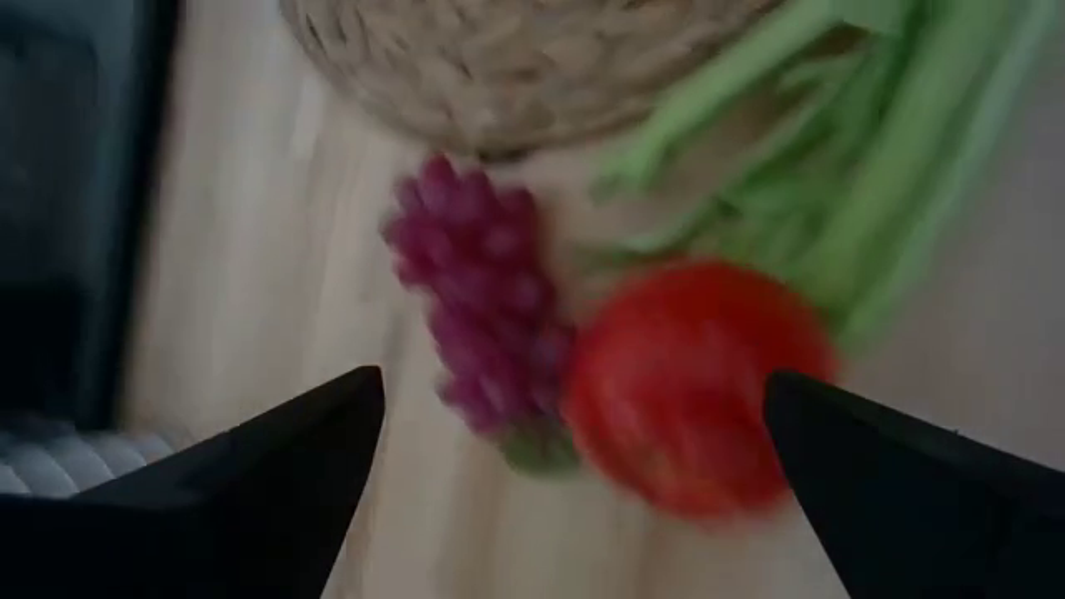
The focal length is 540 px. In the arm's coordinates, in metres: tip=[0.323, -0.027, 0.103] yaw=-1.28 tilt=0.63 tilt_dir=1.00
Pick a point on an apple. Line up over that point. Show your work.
Apple: at (699, 386)
Where the gripper would land: (635, 392)
Offset right in the image: about 0.016 m
Offset up in the image: about 0.001 m
Image right, in the arm's axes = (cos(yaw), sin(yaw)) = (cos(-1.28), sin(-1.28)) = (0.287, -0.958)
Image up, in the arm's axes = (-sin(yaw), cos(yaw)) = (0.958, 0.287)
Move = offset right * image right + offset up * image up = 0.016 * (0.287, -0.958) + 0.001 * (0.958, 0.287) = (0.006, -0.015) m
Goal = tip + move = (0.323, -0.027) + (0.006, -0.015) = (0.329, -0.042) m
Distance to move = sqrt(0.006^2 + (-0.015)^2) = 0.016 m
Lined up to begin with (within 0.02 m)? 0.016 < 0.02, so yes
